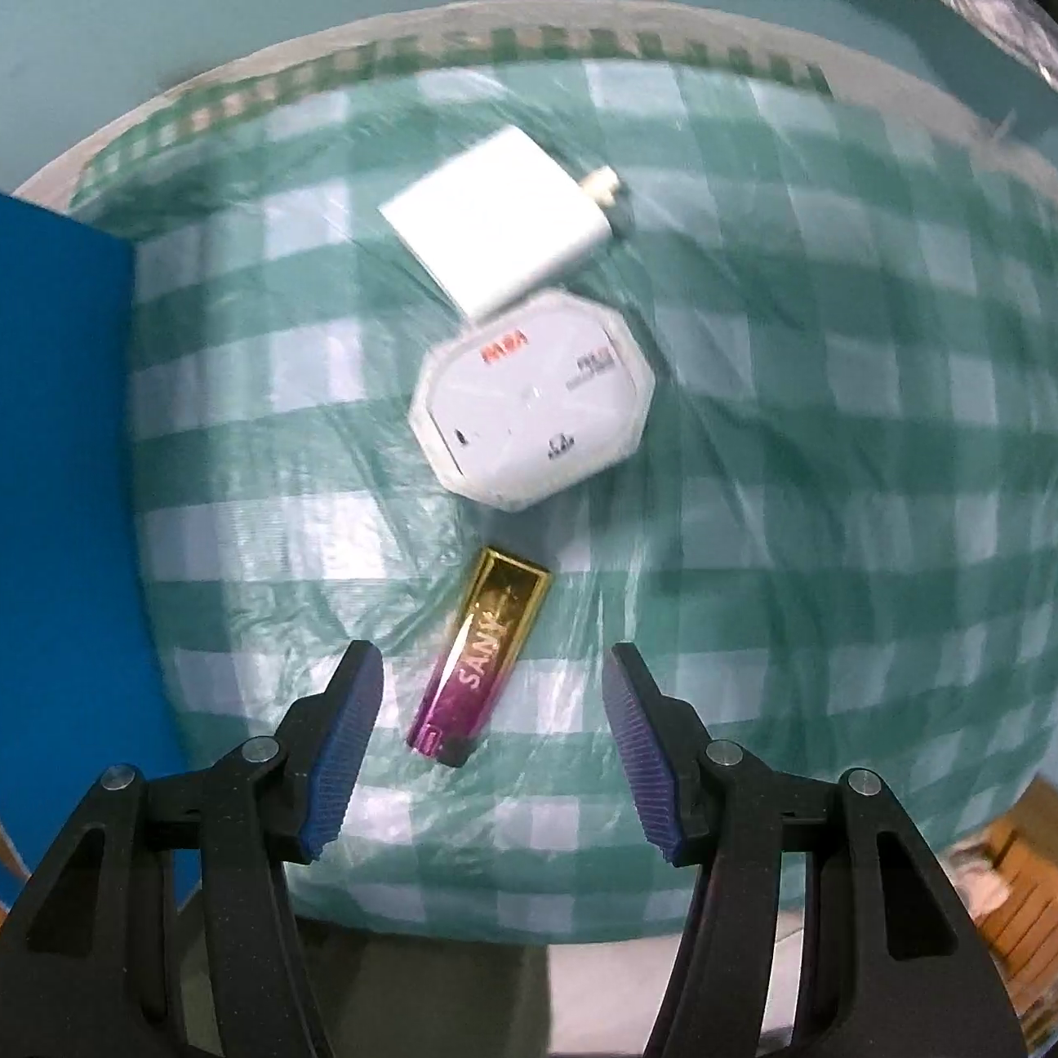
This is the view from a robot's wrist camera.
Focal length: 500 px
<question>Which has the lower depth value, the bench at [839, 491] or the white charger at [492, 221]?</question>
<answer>The white charger is closer to the camera.</answer>
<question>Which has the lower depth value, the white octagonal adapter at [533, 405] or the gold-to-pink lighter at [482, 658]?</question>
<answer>The white octagonal adapter is closer to the camera.</answer>
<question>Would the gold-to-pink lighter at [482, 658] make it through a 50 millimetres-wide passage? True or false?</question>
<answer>True</answer>
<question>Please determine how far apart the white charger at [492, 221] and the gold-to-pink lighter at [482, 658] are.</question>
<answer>They're about 5.2 inches apart.</answer>
